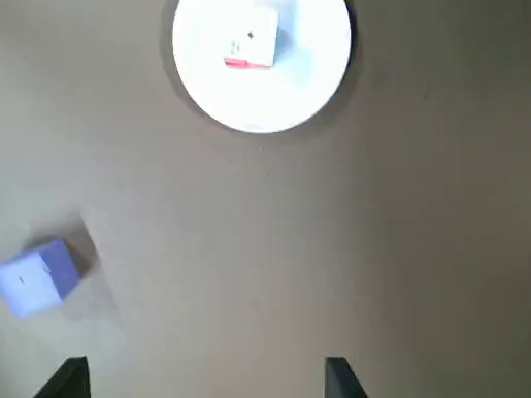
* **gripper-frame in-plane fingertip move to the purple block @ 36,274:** left: 20.1 centimetres; down: 3.4 centimetres
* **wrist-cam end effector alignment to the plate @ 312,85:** right: 9.3 centimetres; up: 16.7 centimetres
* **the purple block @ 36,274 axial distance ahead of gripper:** 26.4 centimetres
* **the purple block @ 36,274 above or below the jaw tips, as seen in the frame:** above
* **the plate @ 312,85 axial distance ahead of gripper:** 29.1 centimetres
